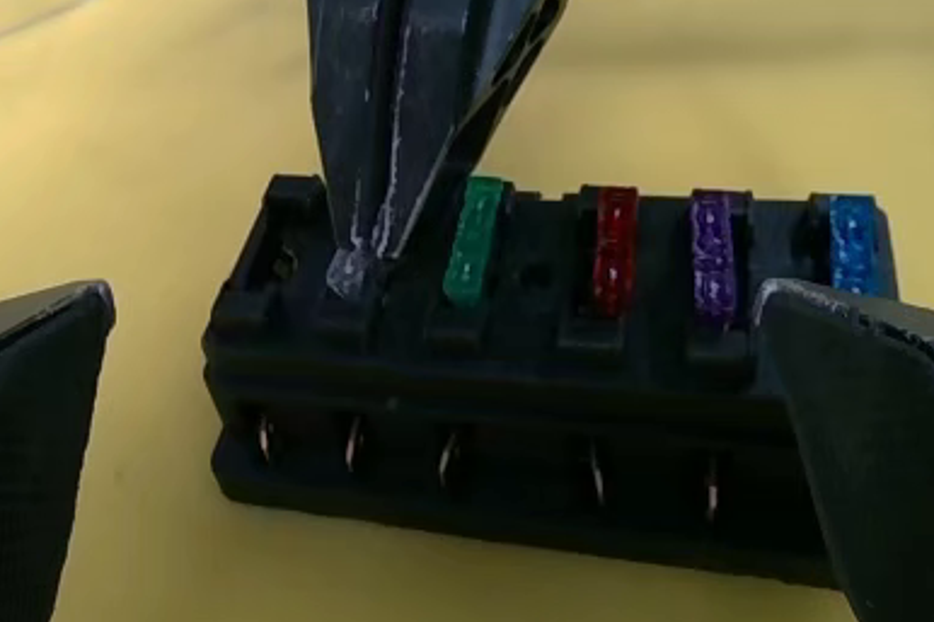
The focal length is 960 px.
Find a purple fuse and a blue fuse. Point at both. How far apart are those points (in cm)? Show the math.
Purple fuse: at (715, 265), depth ≈ 12.0 cm
Blue fuse: at (855, 214), depth ≈ 11.9 cm
Difference in the image plane ≈ 1.9 cm
Depth difference = 12.0 − 11.9 = 0.1 cm
Straight-line distance = √(difference in the image plane² + depth difference²) = √(1.9² + 0.1²) = 1.9 cm
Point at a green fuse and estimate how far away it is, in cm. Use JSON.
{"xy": [482, 192], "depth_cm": 13.8}
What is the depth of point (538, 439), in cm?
12.9
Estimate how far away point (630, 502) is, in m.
0.130
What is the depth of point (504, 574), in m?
0.134
